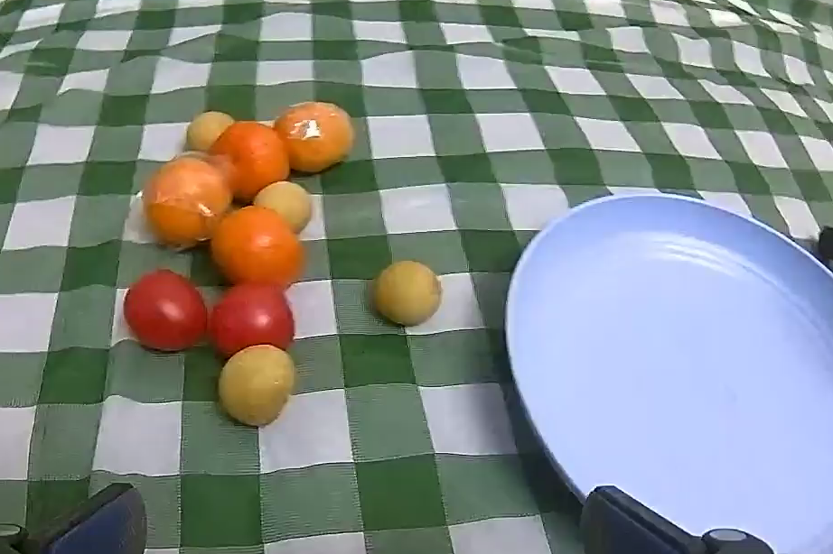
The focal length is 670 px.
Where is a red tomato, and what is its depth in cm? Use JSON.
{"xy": [163, 307], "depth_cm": 24.4}
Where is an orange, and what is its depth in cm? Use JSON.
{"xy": [253, 245], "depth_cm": 26.1}
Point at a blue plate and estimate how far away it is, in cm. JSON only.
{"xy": [690, 364], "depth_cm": 26.9}
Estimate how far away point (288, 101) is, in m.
0.358
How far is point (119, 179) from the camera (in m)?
0.313
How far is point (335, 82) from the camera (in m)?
0.374
